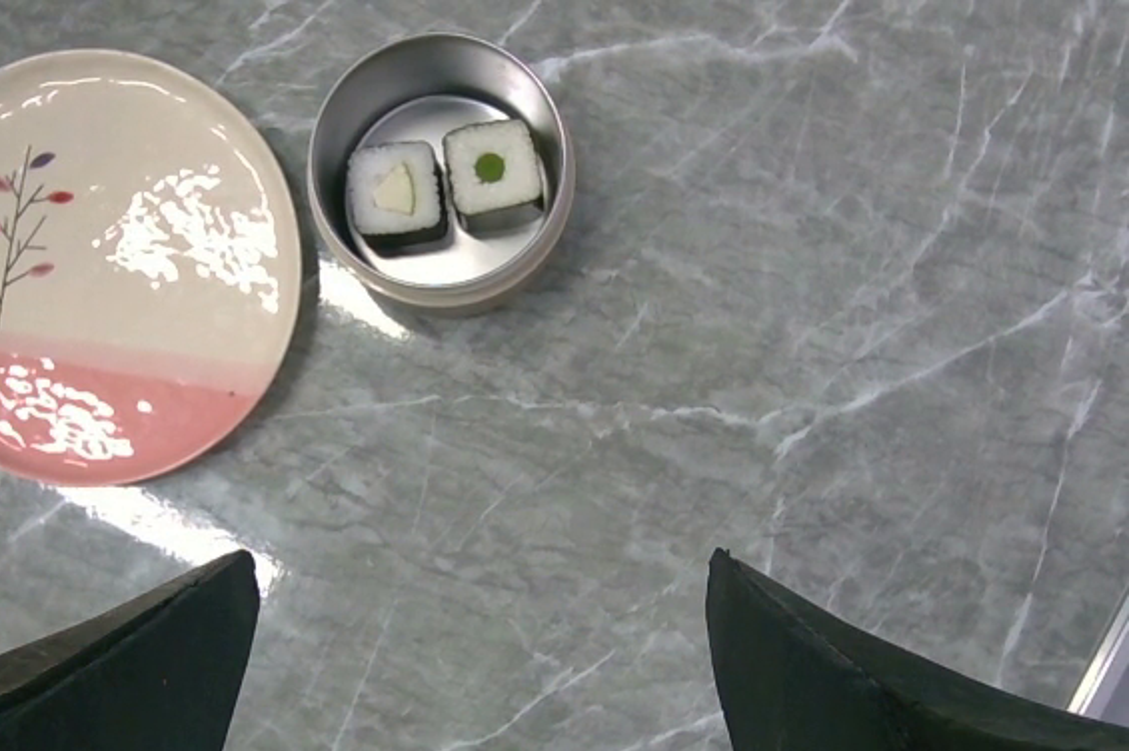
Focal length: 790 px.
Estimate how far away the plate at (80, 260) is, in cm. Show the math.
Actual size ≈ 21.0 cm
Opposite edges: (86, 50), (86, 486)
Size in pixels = 486 - 50 = 436 px
Distance from the camera = focal length · actual size / size in pixels = 790 · 21.0 / 436 = 38.1 cm
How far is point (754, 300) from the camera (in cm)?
38.2
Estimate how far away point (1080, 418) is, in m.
0.380
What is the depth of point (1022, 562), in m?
0.381
